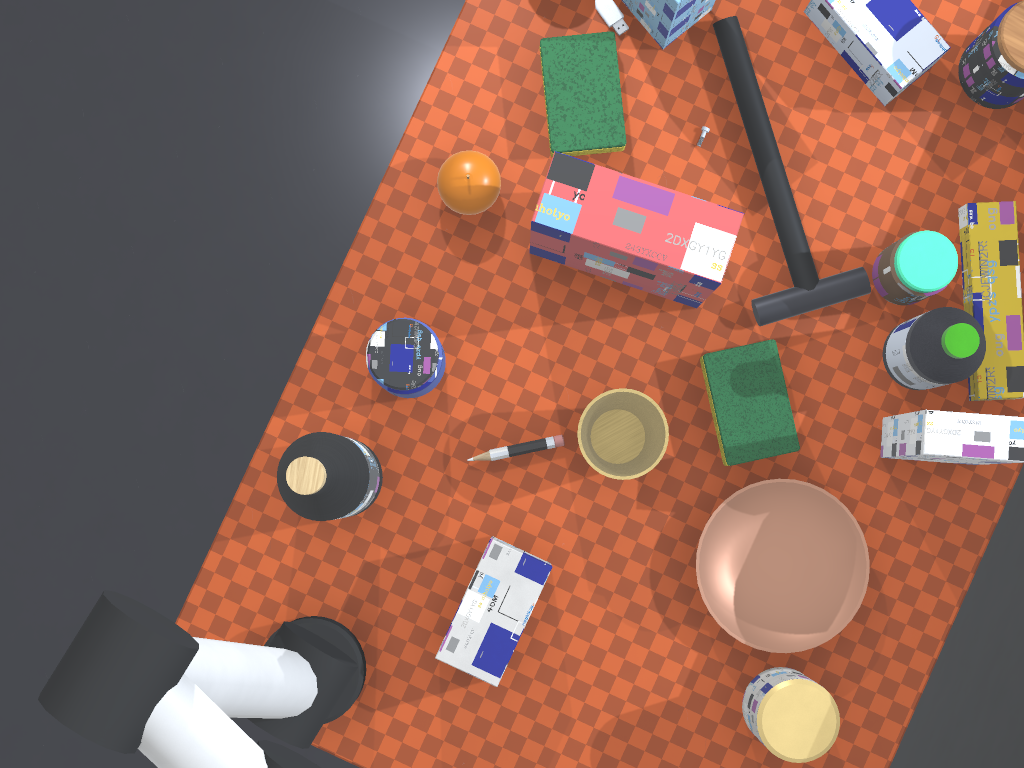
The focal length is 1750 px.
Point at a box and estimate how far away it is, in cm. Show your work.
Location: (994, 296)
Opposite edges: (987, 202), (998, 399)
Span in pixels = √((998 - 987)² + (399 - 202)²) = 197 px
Real span ≈ 18.7 cm
Distance from the camera = focal length × real span / span in pixels = 1750 × 18.7 / 197 = 166.1 cm
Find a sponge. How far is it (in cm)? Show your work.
Location: (582, 94)
Opposite edges: (545, 98), (620, 90)
Span in pixels = √((620 - 545)² + (98 - 90)²) = 75 px
Real span ≈ 7.1 cm
Distance from the camera = focal length × real span / span in pixels = 1750 × 7.1 / 75 = 165.7 cm
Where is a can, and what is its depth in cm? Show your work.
Location: (791, 714)
Opposite edges: (762, 743), (819, 685)
Span in pixels = √((819 - 762)² + (743 - 685)²) = 81 px
Real span ≈ 7.2 cm
Distance from the camera = focal length × real span / span in pixels = 1750 × 7.2 / 81 = 155.6 cm
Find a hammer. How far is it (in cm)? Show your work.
Location: (780, 197)
Opposite edges: (727, 17), (815, 309)
Span in pixels = √((815 - 727)² + (309 - 17)²) = 305 px
Real span ≈ 29.2 cm
Distance from the camera = focal length × real span / span in pixels = 1750 × 29.2 / 305 = 167.5 cm
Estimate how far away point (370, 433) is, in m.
1.678
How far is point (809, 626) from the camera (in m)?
1.651
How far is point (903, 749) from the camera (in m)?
2.374
